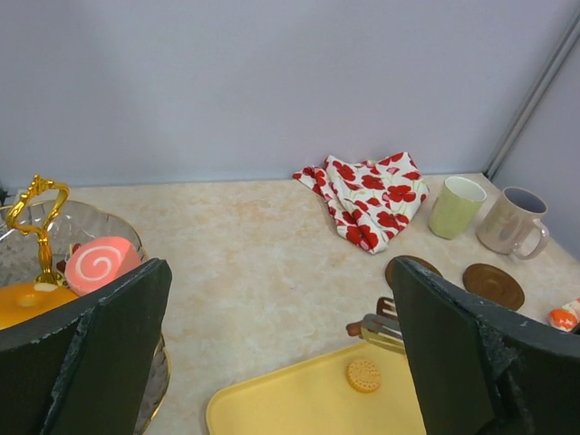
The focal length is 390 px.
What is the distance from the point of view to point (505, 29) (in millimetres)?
834

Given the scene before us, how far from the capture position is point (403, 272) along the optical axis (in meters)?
0.14

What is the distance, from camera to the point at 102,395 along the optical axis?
9.1 cm

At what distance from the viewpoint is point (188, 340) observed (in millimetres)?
551

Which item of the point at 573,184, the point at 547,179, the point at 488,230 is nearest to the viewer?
the point at 488,230

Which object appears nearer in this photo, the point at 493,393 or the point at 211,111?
the point at 493,393

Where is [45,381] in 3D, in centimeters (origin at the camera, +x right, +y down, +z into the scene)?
(-4.4, 2.9, 6.8)

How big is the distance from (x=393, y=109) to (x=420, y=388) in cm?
84.6

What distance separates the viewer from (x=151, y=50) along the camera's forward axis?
661 mm

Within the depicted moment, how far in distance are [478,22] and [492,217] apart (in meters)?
0.40

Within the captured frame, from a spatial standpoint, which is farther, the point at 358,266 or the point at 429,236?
the point at 429,236

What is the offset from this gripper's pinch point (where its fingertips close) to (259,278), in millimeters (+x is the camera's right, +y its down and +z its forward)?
(-48, 84, 512)

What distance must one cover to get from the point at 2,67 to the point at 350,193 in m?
0.67

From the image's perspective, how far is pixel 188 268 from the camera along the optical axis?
0.65 m

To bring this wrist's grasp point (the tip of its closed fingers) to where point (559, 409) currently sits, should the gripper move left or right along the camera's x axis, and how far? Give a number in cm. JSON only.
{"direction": "right", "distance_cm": 4.8}

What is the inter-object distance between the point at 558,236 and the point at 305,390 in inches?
30.67

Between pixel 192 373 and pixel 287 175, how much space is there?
53.0cm

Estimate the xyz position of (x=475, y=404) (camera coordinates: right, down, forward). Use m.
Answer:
(0.042, 0.043, 0.090)

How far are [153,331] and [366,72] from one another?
78.5 centimetres

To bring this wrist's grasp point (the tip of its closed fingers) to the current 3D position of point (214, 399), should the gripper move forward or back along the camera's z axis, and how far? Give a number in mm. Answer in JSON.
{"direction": "forward", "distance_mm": 337}

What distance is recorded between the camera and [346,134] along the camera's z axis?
902 millimetres

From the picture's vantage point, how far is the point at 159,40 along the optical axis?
65.4cm

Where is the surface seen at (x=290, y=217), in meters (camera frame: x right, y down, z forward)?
(0.000, 0.001, 0.796)

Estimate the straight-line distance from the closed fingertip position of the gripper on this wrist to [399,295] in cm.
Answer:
4.5

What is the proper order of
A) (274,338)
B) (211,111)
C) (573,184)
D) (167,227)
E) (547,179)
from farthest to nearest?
1. (547,179)
2. (573,184)
3. (211,111)
4. (167,227)
5. (274,338)

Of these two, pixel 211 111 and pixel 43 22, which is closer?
pixel 43 22

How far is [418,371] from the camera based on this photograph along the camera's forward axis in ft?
0.41
